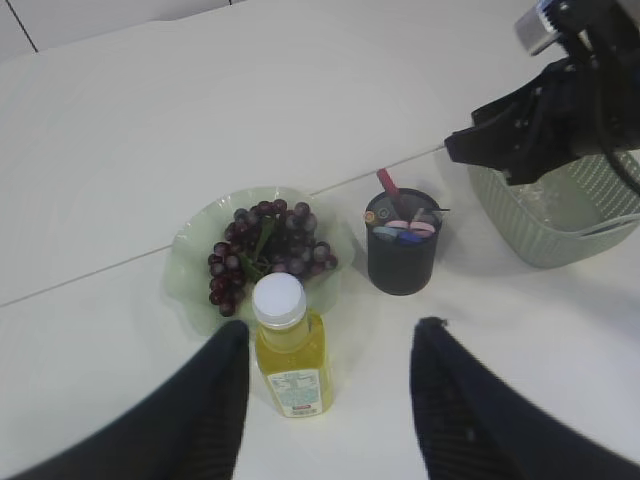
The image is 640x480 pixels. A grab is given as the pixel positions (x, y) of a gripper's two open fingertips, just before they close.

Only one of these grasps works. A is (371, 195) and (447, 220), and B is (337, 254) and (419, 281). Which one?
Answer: A

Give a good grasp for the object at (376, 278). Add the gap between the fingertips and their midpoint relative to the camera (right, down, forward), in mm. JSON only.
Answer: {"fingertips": [[361, 221], [444, 228]], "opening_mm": 90, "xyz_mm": [91, 1, 543]}

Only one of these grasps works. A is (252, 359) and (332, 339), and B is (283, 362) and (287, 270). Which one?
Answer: B

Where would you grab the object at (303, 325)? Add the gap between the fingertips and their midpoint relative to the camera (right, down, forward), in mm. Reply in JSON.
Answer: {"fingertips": [[244, 327], [320, 303]], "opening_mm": 62, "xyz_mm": [-30, 72, 389]}

